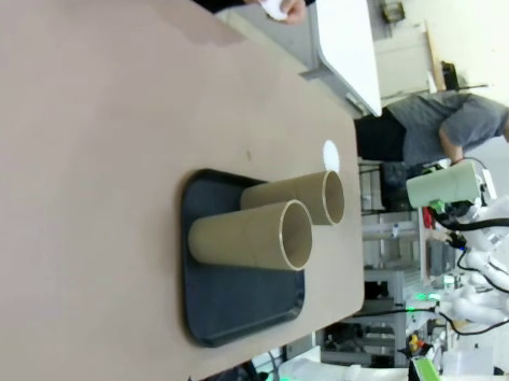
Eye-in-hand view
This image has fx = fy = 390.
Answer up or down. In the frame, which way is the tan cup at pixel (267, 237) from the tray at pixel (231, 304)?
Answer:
Up
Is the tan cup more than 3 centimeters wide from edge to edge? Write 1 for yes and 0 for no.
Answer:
1
